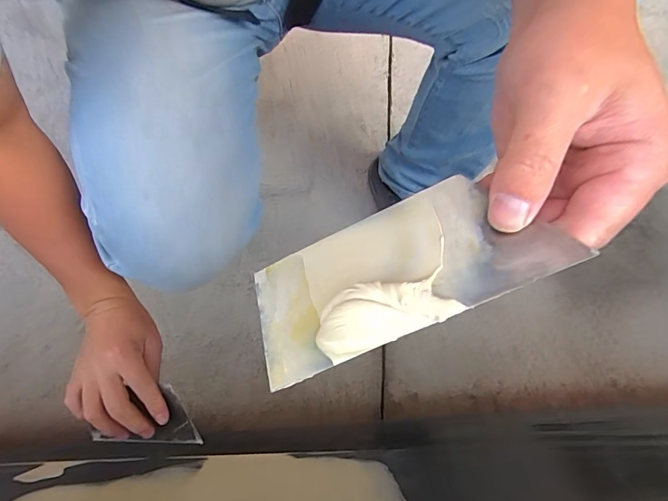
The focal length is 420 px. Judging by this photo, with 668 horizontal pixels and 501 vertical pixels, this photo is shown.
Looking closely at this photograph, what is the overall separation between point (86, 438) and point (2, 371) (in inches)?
8.40

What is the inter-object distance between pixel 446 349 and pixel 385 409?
16.1cm

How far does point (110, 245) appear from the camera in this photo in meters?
0.379

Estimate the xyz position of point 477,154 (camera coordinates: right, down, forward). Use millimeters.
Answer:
(181, -122, 554)

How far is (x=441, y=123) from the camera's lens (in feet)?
1.680

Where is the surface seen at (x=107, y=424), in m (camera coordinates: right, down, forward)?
(-0.233, 0.179, 0.405)

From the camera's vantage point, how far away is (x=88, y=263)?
441 millimetres

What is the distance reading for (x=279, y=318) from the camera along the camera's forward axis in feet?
0.675

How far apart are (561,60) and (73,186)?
477 millimetres

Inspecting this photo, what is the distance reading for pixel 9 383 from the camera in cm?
70.2

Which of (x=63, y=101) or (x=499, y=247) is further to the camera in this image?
(x=63, y=101)

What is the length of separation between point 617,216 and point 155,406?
16.84 inches

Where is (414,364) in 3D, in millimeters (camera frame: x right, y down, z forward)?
(146, 213, 792)

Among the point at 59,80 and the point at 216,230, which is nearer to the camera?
the point at 216,230

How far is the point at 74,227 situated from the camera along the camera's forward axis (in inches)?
17.22

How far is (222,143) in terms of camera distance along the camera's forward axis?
0.398 metres

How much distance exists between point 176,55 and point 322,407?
0.614 meters

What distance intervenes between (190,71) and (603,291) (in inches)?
33.34

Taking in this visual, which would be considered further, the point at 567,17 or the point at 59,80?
the point at 59,80

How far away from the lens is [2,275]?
2.375ft

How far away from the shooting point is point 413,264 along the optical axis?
0.196 meters

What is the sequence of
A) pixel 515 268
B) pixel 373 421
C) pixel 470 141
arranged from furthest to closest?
pixel 373 421, pixel 470 141, pixel 515 268

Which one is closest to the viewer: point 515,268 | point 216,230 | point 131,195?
point 515,268
